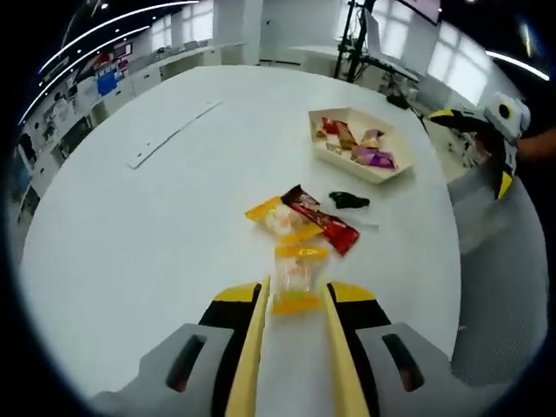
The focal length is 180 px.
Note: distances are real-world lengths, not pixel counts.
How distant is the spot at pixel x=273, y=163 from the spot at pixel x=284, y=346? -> 234 mm.
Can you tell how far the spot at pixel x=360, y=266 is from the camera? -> 185 mm.
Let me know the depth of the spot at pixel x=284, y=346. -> 132 mm.
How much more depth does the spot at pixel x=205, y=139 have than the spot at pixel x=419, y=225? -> 72 mm.
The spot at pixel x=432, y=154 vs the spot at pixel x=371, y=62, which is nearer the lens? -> The spot at pixel x=432, y=154.
